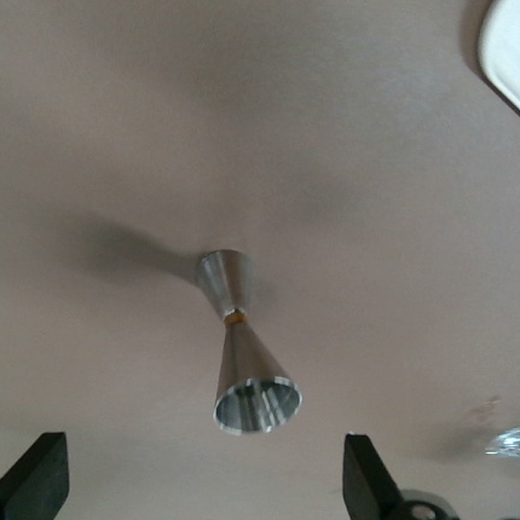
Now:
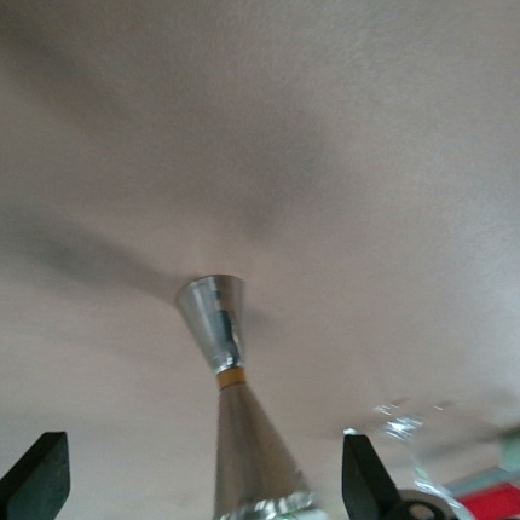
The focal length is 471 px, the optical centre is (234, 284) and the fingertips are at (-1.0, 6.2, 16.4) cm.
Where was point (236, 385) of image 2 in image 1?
[237, 323]
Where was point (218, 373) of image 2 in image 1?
[224, 319]
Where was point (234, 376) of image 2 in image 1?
[235, 317]
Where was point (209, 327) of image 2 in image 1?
[216, 285]
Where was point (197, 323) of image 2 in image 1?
[209, 288]
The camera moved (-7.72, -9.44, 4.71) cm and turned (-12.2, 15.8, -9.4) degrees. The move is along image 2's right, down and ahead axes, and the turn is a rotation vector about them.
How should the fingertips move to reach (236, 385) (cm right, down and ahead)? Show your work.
Match in image 1: (237, 323)
Lens distortion: small
Without the rotation = (237, 323) rotated by (12.2, -15.8, 9.4) degrees = (105, 211)
Shift in y = 211 − 385 = -174 px
Pixels from centre = 211 − 284 = -73 px
Depth = (focal length × move down − pixels from centre × move ahead) / shift = (471 × (-9.44) − (-73) × 4.71) / (-174) = (-4446.24 − (-343.83)) / (-174) = -4102.41 / (-174) = 23.6 cm
Right of the camera = (x − centre x) × depth / focal length = (236 − 234) × 23.6 / 471 = 0.1 cm
Down from the camera = (y − centre y) × depth / focal length = (385 − 284) × 23.6 / 471 = 5.1 cm
From the fingertips = (right, down, depth) − fingertips = (0.1, 5.1, 23.6) − (-1.0, 6.2, 16.4) = (1.1, -1.1, 7.2) cm
Would closing now pinch that exact spot? no
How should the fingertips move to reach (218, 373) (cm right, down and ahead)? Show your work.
Match in image 1: (224, 319)
Lens distortion: small
Without the rotation = (224, 319) rotated by (12.2, -15.8, 9.4) degrees = (92, 204)
Shift in y = 204 − 373 = -169 px
Pixels from centre = 204 − 284 = -80 px
Depth = (focal length × move down − pixels from centre × move ahead) / shift = (471 × (-9.44) − (-80) × 4.71) / (-169) = (-4446.24 − (-376.8)) / (-169) = -4069.44 / (-169) = 24.1 cm
Right of the camera = (x − centre x) × depth / focal length = (218 − 234) × 24.1 / 471 = -0.8 cm
Down from the camera = (y − centre y) × depth / focal length = (373 − 284) × 24.1 / 471 = 4.6 cm
From the fingertips = (right, down, depth) − fingertips = (-0.8, 4.6, 24.1) − (-1.0, 6.2, 16.4) = (0.2, -1.6, 7.7) cm
Would closing now pinch that exact spot? no
